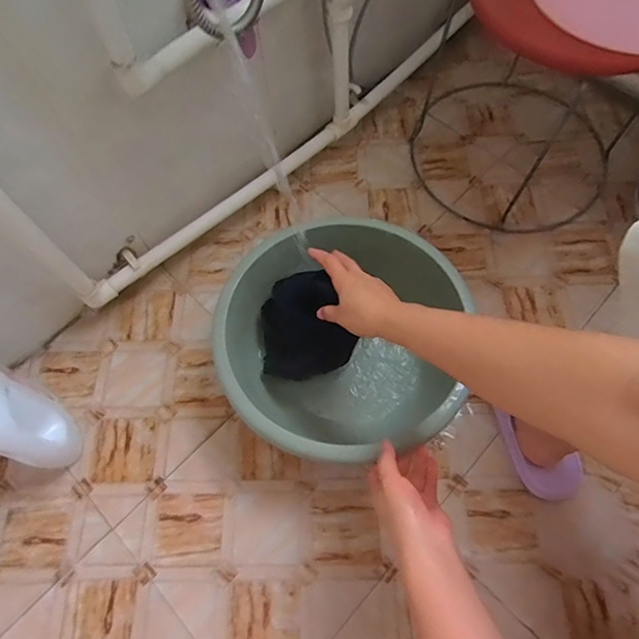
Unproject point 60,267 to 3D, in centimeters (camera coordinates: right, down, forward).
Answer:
(-34.9, -7.1, 58.8)

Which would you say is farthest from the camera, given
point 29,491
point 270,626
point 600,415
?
point 29,491

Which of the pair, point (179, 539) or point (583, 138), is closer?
point (179, 539)

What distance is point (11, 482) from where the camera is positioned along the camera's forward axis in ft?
2.005

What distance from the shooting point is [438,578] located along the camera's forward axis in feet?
1.157

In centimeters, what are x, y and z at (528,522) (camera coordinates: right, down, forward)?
(28.1, 27.3, 58.7)

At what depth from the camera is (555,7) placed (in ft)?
1.630

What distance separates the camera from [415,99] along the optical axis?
2.910 feet

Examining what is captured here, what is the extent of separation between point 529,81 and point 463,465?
778 millimetres

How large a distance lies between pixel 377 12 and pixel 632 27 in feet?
2.000

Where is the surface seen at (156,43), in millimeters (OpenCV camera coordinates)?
(-191, -322, 509)

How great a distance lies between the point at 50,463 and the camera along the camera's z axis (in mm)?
569

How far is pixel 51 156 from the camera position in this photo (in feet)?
1.727

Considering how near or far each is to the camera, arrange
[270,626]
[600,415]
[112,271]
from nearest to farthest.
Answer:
1. [600,415]
2. [270,626]
3. [112,271]

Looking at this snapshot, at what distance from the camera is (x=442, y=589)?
1.136 feet

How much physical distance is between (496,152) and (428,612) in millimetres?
780

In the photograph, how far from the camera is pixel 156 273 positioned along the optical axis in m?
0.741

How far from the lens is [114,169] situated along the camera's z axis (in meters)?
0.589

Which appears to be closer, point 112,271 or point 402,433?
point 402,433

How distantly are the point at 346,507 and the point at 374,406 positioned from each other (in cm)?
14.5

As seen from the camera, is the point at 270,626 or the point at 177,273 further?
the point at 177,273

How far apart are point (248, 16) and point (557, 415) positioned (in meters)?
0.505

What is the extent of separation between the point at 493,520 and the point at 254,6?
69.6cm
